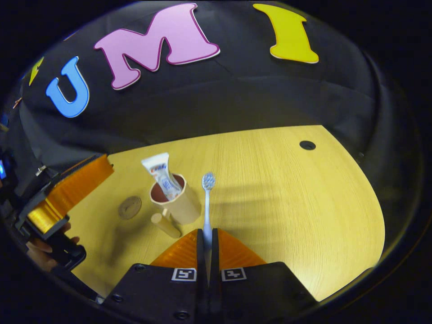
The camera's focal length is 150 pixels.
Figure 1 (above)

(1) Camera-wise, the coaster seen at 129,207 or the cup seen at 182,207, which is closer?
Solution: I'd say the cup.
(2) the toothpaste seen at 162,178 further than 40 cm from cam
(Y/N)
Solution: N
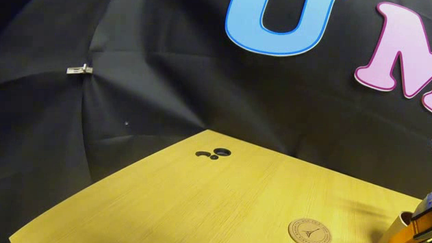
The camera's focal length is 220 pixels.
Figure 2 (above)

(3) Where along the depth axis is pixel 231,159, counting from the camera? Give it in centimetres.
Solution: Roughly 61.7 cm from the viewpoint.
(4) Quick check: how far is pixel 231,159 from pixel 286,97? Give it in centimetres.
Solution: I get 26.9 cm.
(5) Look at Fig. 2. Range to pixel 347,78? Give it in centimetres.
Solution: 53.1 cm.
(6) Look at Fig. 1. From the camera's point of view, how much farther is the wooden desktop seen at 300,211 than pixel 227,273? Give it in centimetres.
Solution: Approximately 19.4 cm.
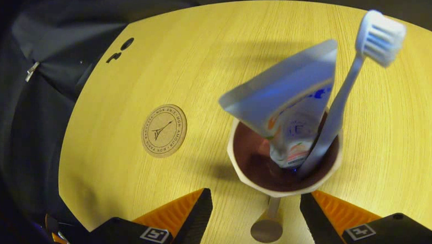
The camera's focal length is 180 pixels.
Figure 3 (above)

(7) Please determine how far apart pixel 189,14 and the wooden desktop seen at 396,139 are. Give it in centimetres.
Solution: Around 54.9 cm, point to point.
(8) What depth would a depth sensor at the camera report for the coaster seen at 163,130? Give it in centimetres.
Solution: 29.2 cm, roughly.
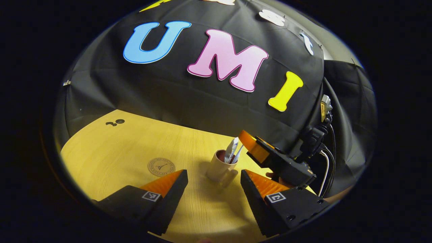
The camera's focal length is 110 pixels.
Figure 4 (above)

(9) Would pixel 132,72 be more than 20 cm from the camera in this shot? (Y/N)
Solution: Y
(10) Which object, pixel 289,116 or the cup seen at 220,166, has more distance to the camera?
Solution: Looks like pixel 289,116.
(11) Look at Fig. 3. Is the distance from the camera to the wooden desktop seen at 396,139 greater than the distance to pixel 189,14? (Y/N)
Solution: N
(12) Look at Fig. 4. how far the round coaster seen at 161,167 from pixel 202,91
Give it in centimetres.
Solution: It comes to 42.0 cm.
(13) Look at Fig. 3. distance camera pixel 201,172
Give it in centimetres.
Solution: 24.4 cm, roughly.
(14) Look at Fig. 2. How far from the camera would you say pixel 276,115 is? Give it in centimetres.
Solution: Its depth is about 67.6 cm.
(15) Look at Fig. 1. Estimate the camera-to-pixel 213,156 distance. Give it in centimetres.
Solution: I'd say 47.1 cm.
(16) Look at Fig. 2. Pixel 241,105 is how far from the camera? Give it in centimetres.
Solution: 72.7 cm from the camera.
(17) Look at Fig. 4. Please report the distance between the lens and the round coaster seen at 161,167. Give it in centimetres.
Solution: 29.5 cm from the camera.
